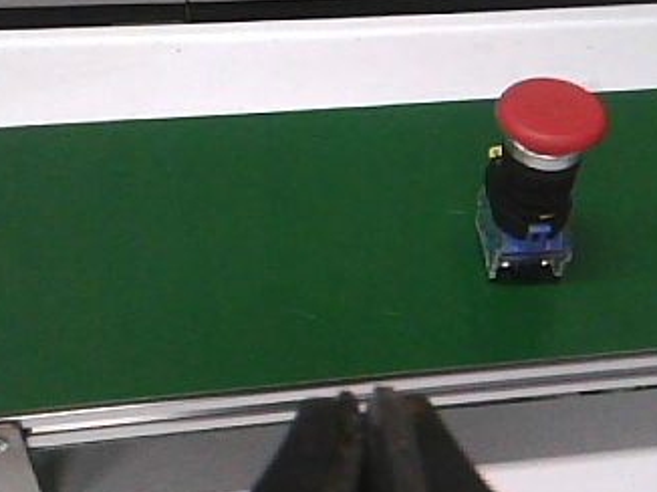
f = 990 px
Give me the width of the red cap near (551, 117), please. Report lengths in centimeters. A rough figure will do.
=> Around 4 cm across.
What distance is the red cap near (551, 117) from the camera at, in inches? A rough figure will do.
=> Estimated at 13 in.
